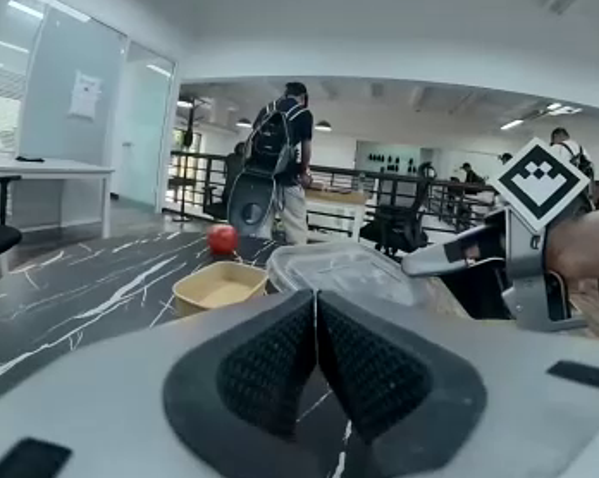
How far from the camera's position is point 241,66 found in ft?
10.320

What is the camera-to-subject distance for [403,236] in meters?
2.318

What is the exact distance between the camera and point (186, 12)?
292.9cm

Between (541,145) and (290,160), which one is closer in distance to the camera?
(541,145)

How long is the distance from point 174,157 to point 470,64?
473.2 cm

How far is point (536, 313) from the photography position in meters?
0.176

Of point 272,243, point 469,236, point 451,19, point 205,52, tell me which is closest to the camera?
point 469,236

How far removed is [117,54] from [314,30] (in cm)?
262.5

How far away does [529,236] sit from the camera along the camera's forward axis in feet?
0.556

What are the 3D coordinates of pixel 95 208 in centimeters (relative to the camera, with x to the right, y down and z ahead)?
(-252.3, -23.7, 281.1)

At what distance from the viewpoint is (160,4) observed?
8.141 feet

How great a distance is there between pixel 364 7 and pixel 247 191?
2.918m

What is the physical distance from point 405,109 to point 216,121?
3810mm

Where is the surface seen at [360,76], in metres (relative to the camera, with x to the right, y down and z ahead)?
(0.759, -1.983, 2.727)

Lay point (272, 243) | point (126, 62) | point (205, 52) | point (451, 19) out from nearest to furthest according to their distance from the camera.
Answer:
1. point (272, 243)
2. point (451, 19)
3. point (126, 62)
4. point (205, 52)

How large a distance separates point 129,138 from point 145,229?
174.4 cm

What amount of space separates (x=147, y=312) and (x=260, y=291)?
199 mm

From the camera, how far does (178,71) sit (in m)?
3.357

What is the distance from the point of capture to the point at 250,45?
119.06 inches

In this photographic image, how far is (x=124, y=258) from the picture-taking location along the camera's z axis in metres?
0.572

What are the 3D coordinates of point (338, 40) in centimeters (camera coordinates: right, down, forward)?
(48.6, -251.8, 266.1)

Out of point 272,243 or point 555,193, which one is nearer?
point 555,193

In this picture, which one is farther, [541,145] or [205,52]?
[205,52]
